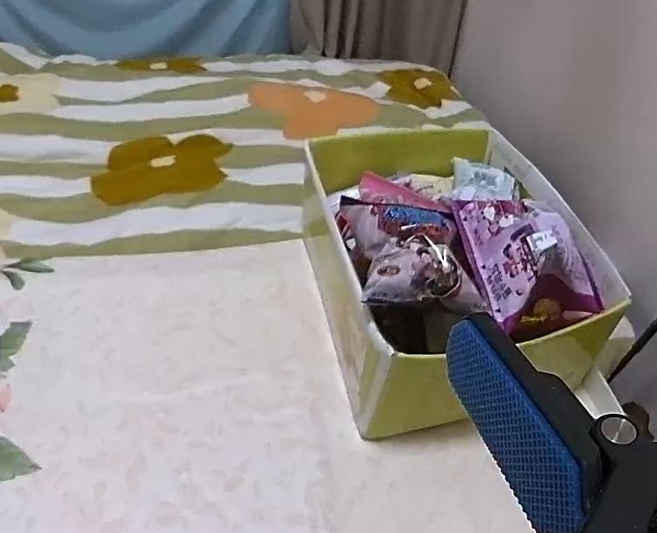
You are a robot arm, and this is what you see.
> how far away is pixel (431, 531) from the camera in this shot
(Unit: inches) Format: JSON
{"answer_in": 15.7}
> Assess if pixel (236, 531) is at a larger distance from the camera than pixel (617, 112). Format: JSON
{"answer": false}
> What is the depth value of pixel (506, 25)? (Unit: inches) Format: JSON
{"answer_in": 53.6}
> Tell me by how much pixel (17, 3) is farther from the camera than pixel (416, 432). (Unit: inches) Format: JSON
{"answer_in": 33.6}
> Camera-to-pixel (632, 232) range? (Unit: inches) Format: JSON
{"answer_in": 41.2}
> Could you work out the distance between pixel (416, 432) and pixel (617, 112)? (Unit: inches) Format: JSON
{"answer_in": 36.4}
> How far does pixel (431, 531) sit from pixel (506, 25)? (Unit: inches) Format: JSON
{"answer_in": 53.7}
